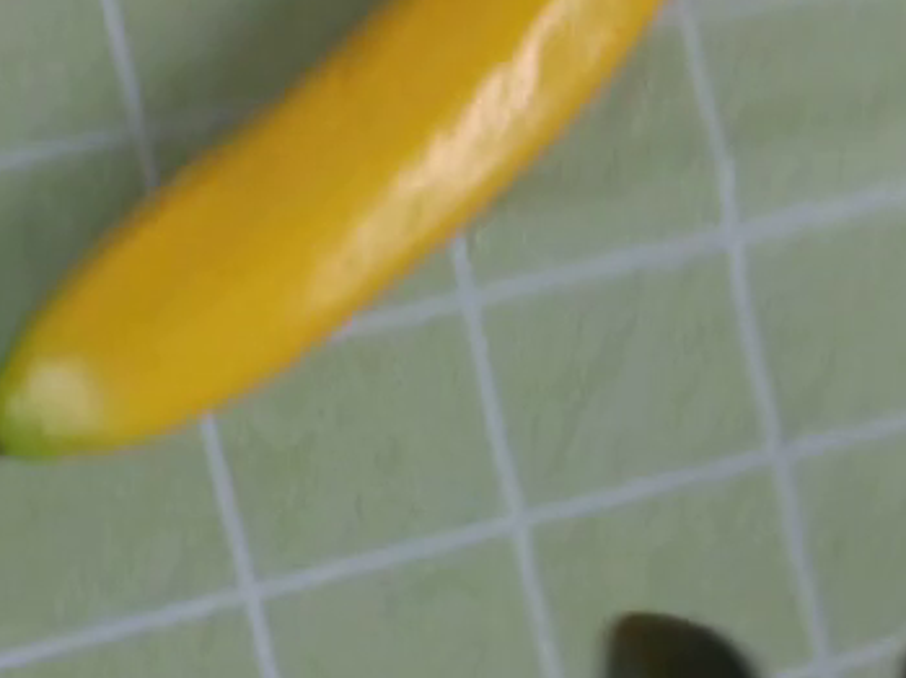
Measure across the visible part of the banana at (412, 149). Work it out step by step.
True size ≈ 3.4 cm
Edge pixels: (318, 65), (480, 211)
Apparent size = sqrt((480 - 318)^2 + (211 - 65)^2) = 218 px
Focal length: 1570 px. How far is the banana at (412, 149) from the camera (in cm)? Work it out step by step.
Depth = focal length * true size / apparent size = 1570 * 3.4 / 218 = 24.5 cm
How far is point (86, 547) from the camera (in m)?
0.269
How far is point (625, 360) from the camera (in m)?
0.281
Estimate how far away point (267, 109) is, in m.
0.248
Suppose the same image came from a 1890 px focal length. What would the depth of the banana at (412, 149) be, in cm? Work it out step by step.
Depth = focal length * true size / apparent size = 1890 * 3.4 / 218 = 29.5 cm
